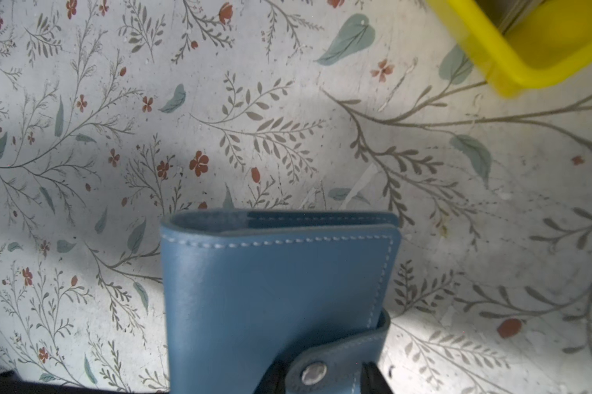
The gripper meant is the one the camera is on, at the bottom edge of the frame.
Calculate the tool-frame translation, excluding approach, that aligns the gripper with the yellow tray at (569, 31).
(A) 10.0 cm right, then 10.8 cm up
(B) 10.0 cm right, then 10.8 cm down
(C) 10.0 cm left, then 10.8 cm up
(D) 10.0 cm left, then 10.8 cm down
A
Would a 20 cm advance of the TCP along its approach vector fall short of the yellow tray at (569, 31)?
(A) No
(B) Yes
A
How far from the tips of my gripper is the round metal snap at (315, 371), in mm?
8 mm
